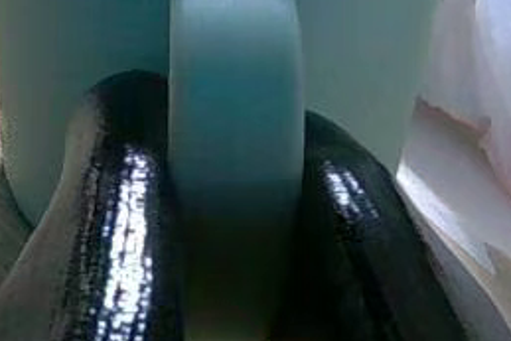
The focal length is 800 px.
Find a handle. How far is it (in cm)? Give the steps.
Position in the image: (237, 109)
Edge pixels: (168, 129), (302, 129)
Size in pixels = 302 - 168 = 134 px
Physical size ≈ 1.2 cm
Depth = focal length × physical size / size in pixels = 800 × 1.2 / 134 = 7.2 cm
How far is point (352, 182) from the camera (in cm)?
7.2
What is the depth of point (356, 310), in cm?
6.3
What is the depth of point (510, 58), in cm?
29.5
